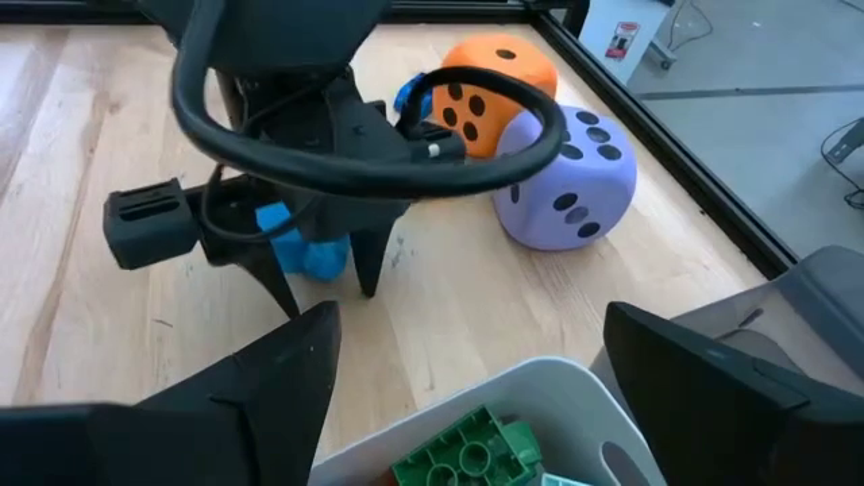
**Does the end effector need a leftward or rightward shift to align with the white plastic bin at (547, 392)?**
right

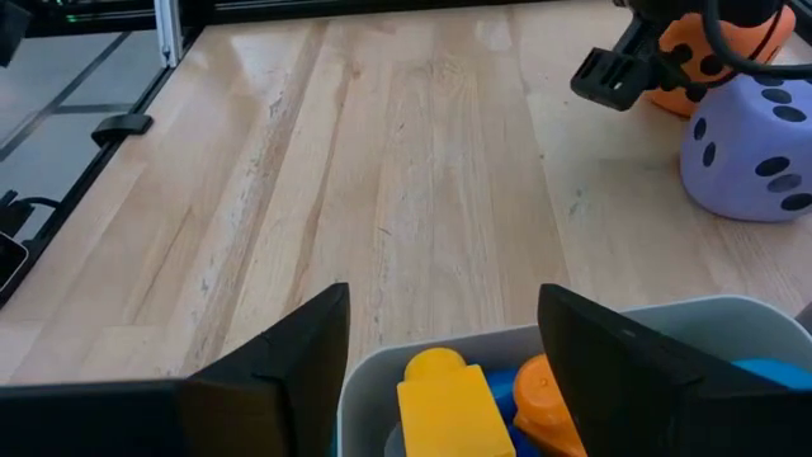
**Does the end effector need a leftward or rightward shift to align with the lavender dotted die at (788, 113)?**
right

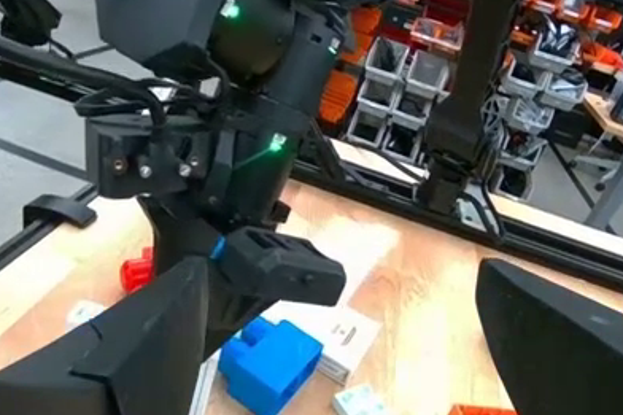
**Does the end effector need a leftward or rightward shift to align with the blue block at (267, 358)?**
left

